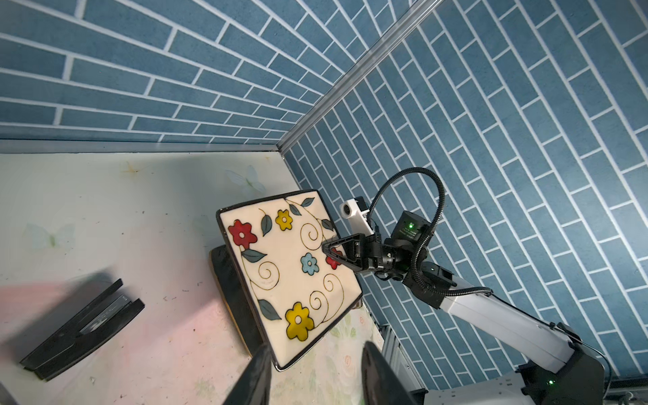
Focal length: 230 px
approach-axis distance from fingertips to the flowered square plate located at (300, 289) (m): 0.208
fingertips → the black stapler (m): 0.316
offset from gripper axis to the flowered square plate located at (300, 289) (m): left 0.026, then down 0.167
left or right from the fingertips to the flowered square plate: left
